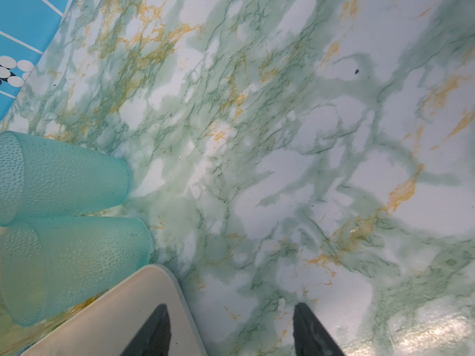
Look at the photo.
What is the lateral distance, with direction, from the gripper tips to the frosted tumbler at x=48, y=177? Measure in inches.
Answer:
left by 6.2 inches
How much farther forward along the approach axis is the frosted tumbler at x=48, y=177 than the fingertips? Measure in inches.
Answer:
4.9 inches
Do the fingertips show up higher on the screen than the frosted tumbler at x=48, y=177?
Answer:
no
